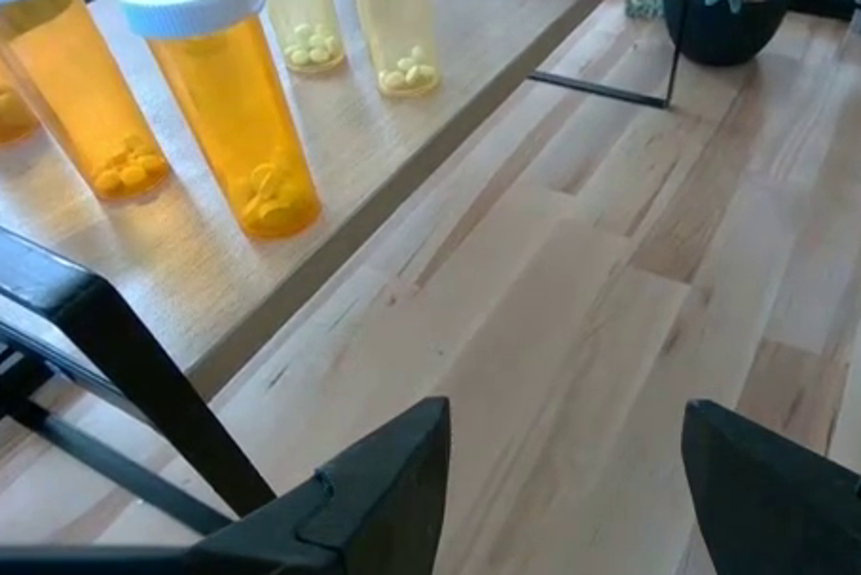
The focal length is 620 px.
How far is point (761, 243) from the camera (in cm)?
36.8
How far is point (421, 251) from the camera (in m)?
0.375
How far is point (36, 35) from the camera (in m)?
0.152
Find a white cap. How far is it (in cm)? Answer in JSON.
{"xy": [179, 6], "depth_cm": 13.1}
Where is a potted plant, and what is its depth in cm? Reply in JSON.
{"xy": [710, 40], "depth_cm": 47.6}
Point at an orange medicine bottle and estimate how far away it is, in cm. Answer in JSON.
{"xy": [27, 10], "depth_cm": 14.9}
